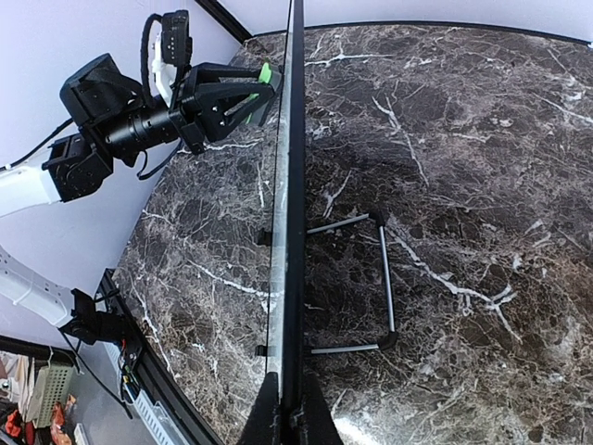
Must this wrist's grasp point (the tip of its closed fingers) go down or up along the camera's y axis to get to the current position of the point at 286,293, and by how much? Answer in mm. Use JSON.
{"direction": "up", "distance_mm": 31}

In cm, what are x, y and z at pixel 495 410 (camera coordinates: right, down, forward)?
(19.0, 17.1, 21.3)

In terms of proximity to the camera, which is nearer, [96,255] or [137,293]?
[137,293]

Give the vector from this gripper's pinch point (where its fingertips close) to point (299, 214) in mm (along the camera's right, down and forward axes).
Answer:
(3, -55, 13)

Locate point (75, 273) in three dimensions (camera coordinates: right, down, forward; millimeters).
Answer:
(-527, 123, 658)

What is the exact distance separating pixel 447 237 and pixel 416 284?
0.190ft

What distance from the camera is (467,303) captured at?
0.268 m

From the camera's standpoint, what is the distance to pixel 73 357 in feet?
2.278

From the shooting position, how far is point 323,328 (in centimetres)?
34.7

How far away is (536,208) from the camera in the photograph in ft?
0.830

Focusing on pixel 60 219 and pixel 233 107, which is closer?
pixel 233 107

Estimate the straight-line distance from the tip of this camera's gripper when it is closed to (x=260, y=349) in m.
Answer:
0.310

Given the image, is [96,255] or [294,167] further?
[96,255]

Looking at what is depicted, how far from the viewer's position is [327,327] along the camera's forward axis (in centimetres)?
34.5

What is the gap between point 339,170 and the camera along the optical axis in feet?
1.357

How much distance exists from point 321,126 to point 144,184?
0.485m

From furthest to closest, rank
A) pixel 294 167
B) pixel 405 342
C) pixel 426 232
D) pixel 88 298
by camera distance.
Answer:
1. pixel 88 298
2. pixel 426 232
3. pixel 405 342
4. pixel 294 167

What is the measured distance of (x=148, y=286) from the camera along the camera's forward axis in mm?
582

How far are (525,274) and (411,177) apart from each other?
17.0 centimetres

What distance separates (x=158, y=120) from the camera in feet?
1.015

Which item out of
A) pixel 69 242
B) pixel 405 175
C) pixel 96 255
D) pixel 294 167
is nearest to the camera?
pixel 294 167

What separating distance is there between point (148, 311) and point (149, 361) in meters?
0.098

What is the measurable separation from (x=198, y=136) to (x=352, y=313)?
0.820ft

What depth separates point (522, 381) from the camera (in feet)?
0.686

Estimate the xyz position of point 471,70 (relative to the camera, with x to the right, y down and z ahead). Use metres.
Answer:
(0.244, -0.203, 0.342)

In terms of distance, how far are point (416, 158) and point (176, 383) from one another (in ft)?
1.586

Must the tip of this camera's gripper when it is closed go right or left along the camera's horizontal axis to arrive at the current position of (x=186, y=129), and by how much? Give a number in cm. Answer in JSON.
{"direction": "left", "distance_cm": 10.2}
